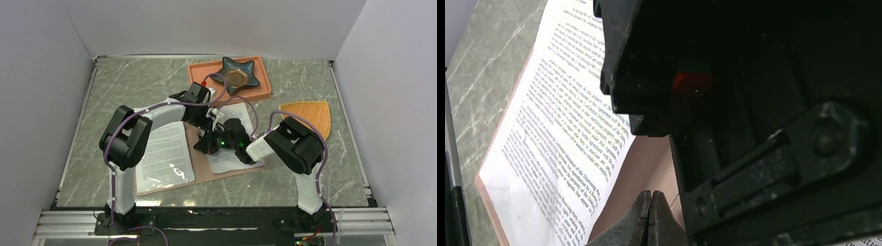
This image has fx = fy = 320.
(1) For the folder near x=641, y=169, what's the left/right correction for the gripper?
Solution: Left: 0.008 metres.
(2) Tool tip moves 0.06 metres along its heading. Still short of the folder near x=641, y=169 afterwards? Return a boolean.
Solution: False
